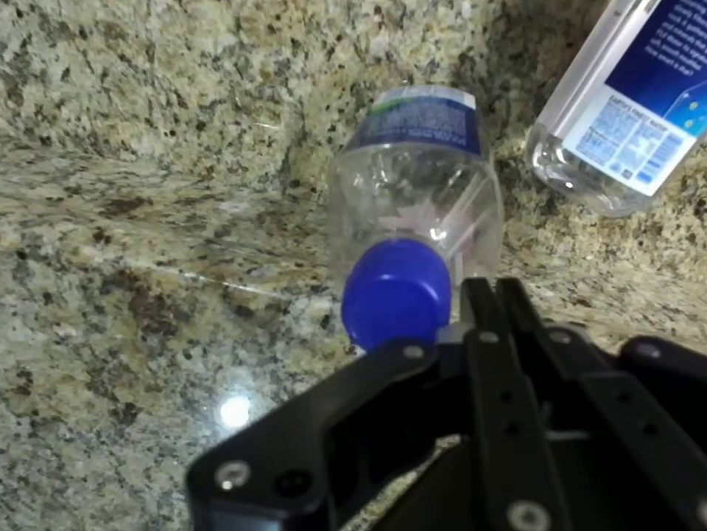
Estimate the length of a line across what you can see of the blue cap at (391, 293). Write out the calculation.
Actual size ≈ 2.9 cm
Edge pixels: (341, 300), (451, 285)
Size in the image = √((451 − 341)² + (300 − 285)²) = 111 px
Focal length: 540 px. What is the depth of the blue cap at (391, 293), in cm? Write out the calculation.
Depth = focal length × actual size / size in the image = 540 × 2.9 / 111 = 14.1 cm
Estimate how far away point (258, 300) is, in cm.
22.3
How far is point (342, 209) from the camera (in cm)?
18.0
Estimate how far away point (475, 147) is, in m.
0.189
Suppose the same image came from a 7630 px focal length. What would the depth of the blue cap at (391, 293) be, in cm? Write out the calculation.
Depth = focal length × actual size / size in the image = 7630 × 2.9 / 111 = 199.3 cm
